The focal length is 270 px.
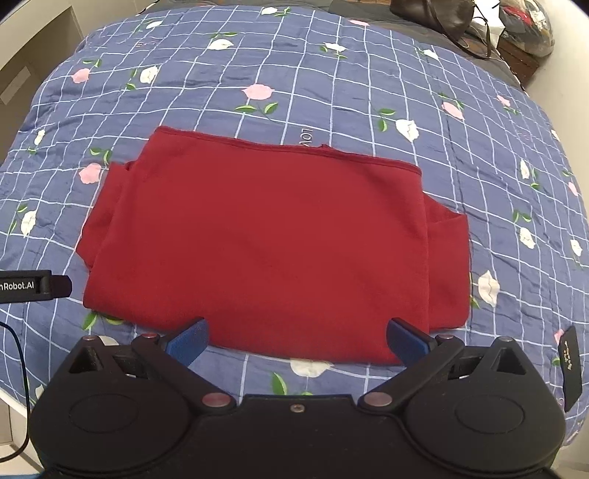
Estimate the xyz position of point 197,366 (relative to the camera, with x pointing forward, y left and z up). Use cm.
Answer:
(27.9, 11.4, -12.7)

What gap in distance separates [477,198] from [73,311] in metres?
0.646

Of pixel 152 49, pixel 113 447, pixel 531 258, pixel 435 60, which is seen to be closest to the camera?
pixel 113 447

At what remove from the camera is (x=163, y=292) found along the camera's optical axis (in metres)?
0.274

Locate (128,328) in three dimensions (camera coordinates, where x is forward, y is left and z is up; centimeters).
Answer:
(28.6, 21.0, -9.2)

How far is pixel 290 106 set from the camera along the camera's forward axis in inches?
16.39

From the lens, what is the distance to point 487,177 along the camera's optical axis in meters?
0.410

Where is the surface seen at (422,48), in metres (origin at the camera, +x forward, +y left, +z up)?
(0.533, -0.338, 0.555)

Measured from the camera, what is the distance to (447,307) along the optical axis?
0.983 ft

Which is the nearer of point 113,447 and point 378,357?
point 113,447

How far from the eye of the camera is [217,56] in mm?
445

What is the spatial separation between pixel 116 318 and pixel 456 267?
0.439 meters

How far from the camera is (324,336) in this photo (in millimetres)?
289

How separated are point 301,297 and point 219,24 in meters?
0.670

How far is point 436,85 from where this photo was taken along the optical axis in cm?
47.5

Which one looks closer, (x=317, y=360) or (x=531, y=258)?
(x=317, y=360)

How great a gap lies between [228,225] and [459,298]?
29.9 centimetres

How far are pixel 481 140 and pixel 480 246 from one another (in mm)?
249

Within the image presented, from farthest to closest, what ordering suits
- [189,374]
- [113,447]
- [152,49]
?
[152,49]
[189,374]
[113,447]

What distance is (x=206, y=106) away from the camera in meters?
0.406

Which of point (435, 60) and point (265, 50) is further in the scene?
point (435, 60)

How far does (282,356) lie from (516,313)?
371 millimetres

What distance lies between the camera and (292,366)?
0.945 feet
